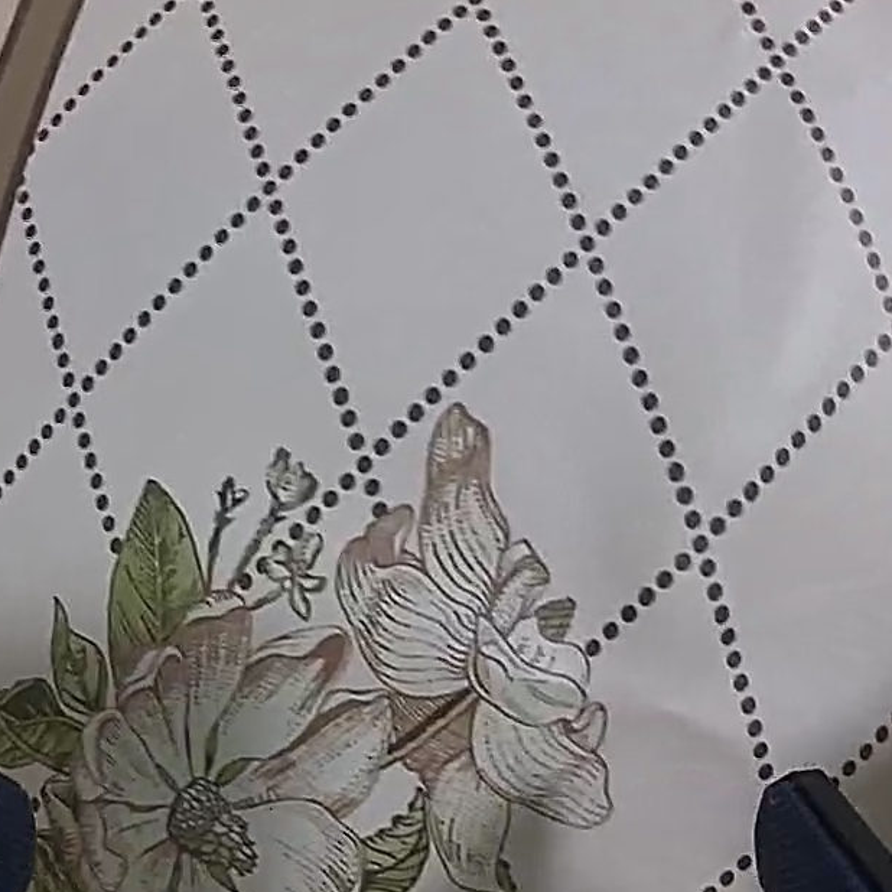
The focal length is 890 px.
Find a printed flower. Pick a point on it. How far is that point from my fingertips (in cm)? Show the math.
Where the fingertips would meet: at (388, 747), depth ~ 13.1 cm
Printed flower: at (452, 615), depth ~ 17.2 cm
Forward = object depth - fingertip depth = 17.2 - 13.1 = 4.1 cm
Right of the fingertips ~ 1.2 cm
Down from the fingertips ~ -1.5 cm
Distance = sqrt(forward**2 + right**2 + down**2) = sqrt(4.1**2 + 1.2**2 + (-1.5)**2) = 4.5 cm
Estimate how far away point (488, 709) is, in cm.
17.2
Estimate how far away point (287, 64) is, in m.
0.179
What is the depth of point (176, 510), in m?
0.183
